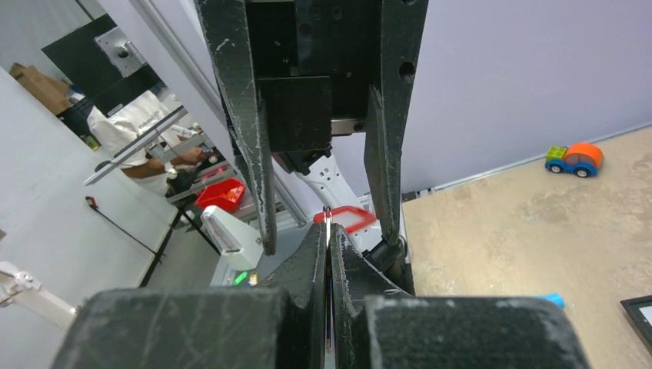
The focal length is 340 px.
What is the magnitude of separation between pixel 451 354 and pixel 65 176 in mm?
3038

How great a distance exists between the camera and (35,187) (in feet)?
7.11

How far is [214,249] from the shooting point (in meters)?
2.56

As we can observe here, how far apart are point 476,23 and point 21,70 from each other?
9.930 ft

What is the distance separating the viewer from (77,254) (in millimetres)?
2280

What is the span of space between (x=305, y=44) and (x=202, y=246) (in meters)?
2.78

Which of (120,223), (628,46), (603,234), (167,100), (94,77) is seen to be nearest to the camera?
(603,234)

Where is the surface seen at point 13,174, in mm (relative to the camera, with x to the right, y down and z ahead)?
(-2004, -95, 2075)

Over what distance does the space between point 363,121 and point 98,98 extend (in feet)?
3.54

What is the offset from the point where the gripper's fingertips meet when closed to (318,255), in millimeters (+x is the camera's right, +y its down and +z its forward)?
(-2, -6, -46)

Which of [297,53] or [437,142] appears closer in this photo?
[297,53]

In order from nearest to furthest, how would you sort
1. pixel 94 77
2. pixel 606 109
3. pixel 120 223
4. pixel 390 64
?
pixel 390 64 → pixel 606 109 → pixel 94 77 → pixel 120 223

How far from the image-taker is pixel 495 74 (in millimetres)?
718

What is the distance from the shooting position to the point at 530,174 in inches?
29.92

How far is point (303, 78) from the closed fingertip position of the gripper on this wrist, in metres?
0.09

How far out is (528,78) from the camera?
717mm

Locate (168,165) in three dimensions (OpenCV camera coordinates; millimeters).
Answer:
(-811, -117, 1650)

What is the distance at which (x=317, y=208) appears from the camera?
3.267 ft

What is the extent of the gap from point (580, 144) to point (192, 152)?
1.57m

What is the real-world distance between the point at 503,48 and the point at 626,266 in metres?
0.46

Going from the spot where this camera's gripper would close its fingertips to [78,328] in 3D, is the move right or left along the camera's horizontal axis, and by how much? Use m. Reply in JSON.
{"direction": "left", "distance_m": 0.022}

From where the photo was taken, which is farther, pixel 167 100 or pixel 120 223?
pixel 120 223

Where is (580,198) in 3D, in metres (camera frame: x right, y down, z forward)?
(0.495, 0.019, 0.659)

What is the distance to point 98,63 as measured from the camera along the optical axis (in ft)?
3.14

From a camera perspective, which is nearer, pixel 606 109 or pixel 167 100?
pixel 606 109

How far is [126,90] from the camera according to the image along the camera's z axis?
1017mm

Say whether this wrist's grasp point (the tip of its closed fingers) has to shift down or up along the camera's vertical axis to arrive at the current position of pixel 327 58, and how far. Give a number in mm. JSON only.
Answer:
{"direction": "up", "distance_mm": 93}
